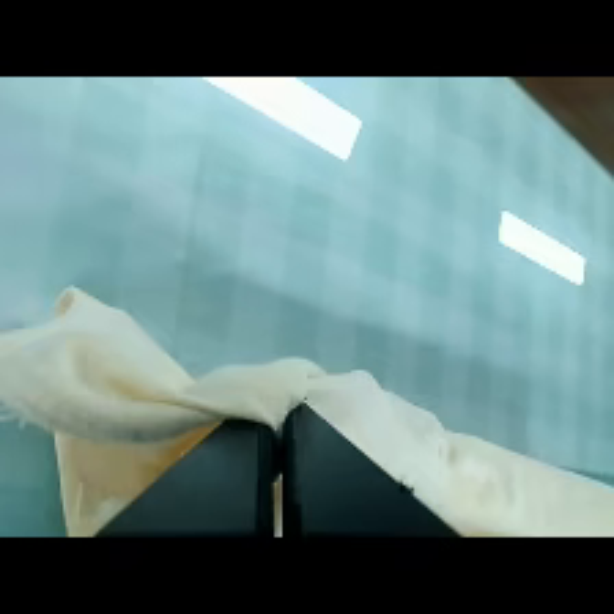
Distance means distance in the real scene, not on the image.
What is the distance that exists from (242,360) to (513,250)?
0.373 meters

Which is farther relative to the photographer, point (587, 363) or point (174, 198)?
point (587, 363)

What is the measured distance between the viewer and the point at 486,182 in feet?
2.091

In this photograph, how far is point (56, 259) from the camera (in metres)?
0.337

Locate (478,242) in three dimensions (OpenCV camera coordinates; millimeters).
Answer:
(181, -71, 620)

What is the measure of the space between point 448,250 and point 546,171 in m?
0.229

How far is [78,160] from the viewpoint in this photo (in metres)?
0.352

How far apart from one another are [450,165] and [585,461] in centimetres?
37.4

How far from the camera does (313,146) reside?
0.478m

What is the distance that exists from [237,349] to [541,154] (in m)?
0.484

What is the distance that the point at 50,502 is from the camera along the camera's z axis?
31.7cm

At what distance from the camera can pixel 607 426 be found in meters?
0.780

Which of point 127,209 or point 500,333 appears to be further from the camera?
point 500,333

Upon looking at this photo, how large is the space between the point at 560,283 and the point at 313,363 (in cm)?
40.1

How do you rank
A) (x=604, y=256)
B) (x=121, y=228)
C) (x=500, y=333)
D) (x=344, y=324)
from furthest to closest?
(x=604, y=256), (x=500, y=333), (x=344, y=324), (x=121, y=228)

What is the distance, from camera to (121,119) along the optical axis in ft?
1.226

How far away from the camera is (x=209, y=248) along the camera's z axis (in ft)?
1.330

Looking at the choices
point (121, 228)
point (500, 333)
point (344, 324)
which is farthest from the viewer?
point (500, 333)

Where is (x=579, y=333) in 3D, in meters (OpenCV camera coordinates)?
(0.334, 0.017, 0.748)

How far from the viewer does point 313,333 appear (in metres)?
0.458

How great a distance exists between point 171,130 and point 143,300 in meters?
0.107

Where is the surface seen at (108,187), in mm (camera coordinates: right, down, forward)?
(-98, -72, 363)
